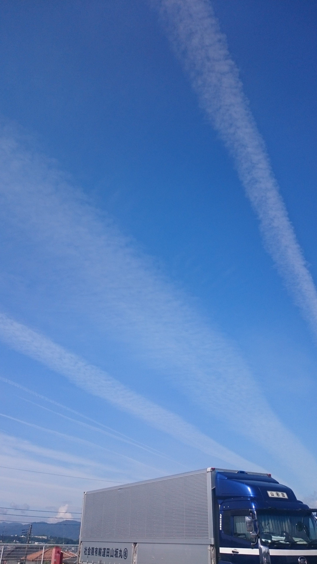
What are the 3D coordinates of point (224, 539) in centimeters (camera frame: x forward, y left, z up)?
(1343, -209, -812)

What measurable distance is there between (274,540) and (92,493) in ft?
43.6

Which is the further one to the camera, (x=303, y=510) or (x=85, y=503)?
(x=85, y=503)

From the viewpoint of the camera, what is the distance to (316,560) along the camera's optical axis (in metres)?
12.3

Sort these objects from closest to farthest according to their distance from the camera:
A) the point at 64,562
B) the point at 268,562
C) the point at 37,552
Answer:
the point at 268,562
the point at 64,562
the point at 37,552

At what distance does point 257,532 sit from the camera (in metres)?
12.4

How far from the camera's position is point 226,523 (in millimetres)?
13617

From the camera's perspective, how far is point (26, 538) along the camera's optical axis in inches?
1704

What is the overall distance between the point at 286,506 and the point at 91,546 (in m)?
12.4

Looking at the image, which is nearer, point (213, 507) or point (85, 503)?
point (213, 507)

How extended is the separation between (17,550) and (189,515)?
2348 cm

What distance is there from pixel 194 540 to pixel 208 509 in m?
1.23

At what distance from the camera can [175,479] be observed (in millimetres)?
16312

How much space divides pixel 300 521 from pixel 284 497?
1.06 meters

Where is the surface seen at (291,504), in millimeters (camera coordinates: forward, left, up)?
(13852, -4343, -7253)

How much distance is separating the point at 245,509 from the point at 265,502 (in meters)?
0.75

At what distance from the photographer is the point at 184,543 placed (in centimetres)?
1468

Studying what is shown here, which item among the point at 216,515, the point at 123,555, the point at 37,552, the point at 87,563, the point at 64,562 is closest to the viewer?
the point at 216,515

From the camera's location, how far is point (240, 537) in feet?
42.4

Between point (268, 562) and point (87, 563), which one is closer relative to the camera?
point (268, 562)

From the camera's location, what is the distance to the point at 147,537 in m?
16.8

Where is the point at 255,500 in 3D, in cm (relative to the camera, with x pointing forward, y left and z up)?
(1328, -304, -684)

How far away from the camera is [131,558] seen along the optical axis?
1730cm
